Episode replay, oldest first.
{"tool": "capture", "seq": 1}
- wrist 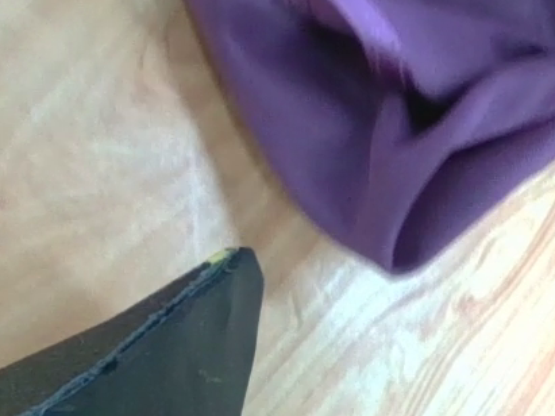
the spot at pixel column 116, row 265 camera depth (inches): 8
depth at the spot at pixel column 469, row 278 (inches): 9
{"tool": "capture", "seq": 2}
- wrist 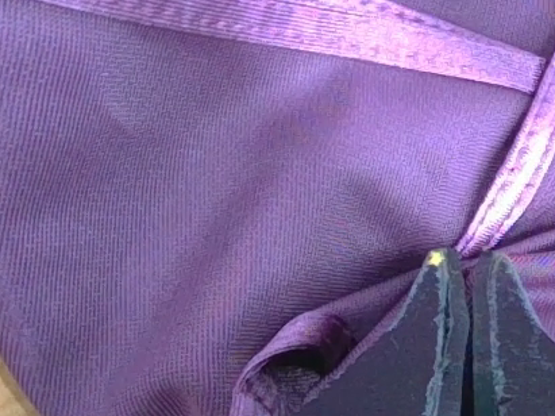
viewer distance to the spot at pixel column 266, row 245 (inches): 5
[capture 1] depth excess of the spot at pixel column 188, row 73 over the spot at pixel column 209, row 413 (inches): 3
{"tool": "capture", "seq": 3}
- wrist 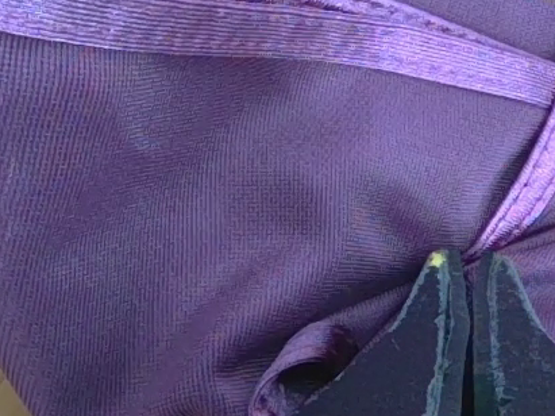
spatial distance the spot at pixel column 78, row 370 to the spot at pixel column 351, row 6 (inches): 3
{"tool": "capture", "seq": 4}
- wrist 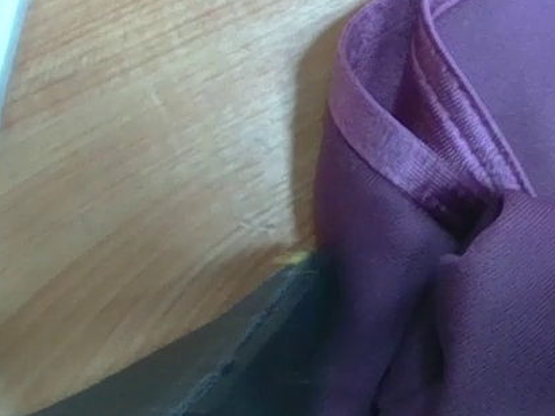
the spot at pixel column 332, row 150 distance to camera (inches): 6
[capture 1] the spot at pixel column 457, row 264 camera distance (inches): 9
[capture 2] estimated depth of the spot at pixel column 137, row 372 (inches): 5
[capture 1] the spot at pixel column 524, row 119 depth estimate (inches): 8
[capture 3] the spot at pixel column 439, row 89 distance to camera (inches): 6
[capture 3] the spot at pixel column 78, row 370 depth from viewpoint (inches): 5
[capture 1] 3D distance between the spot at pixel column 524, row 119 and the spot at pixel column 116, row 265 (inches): 4
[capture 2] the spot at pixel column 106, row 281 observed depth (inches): 5
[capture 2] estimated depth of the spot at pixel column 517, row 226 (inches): 6
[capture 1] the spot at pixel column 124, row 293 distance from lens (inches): 8
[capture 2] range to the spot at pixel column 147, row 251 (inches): 5
